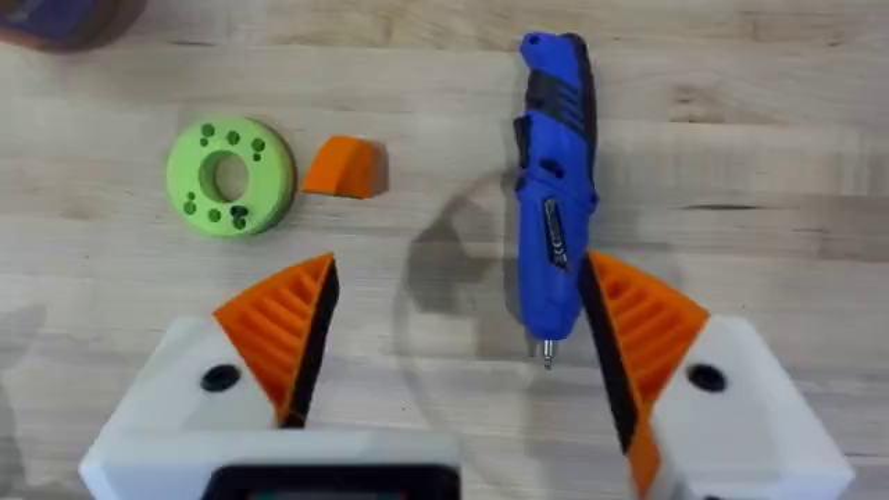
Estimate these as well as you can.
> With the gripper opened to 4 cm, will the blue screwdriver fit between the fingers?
No.
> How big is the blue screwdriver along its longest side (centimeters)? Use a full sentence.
Tip to tip, the blue screwdriver measures about 20.1 cm.
